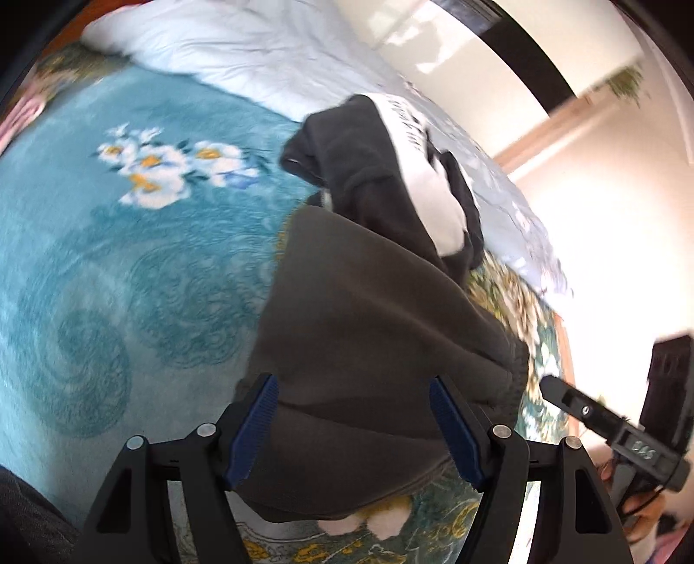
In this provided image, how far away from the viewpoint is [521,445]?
0.061 metres

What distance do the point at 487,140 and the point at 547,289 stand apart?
1189mm

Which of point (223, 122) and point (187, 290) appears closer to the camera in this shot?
point (187, 290)

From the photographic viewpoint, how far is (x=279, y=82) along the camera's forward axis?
1.251 feet

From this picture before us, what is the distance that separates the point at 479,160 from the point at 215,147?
1109 millimetres

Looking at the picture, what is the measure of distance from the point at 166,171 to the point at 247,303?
8.71 inches

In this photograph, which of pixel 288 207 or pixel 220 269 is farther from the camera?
pixel 288 207

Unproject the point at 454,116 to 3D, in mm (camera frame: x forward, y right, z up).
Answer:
(1258, 643, 1163)

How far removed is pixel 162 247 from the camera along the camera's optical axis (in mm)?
232

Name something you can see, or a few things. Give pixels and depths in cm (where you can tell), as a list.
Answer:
- dark grey folded garment (369, 313)
- bed (243, 44)
- teal floral blanket (129, 269): 20.4 cm

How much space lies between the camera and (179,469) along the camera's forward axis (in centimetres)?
5.4

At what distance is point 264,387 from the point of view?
0.317ft

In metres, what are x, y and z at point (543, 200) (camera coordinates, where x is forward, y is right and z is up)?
(1.751, 1.683, 0.906)

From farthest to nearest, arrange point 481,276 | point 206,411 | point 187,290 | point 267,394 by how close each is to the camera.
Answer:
point 481,276
point 187,290
point 206,411
point 267,394

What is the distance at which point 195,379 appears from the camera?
0.211m

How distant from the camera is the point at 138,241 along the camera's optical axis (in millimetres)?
217

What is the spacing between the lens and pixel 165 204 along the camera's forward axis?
24.7cm

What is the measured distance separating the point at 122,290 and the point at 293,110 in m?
0.396
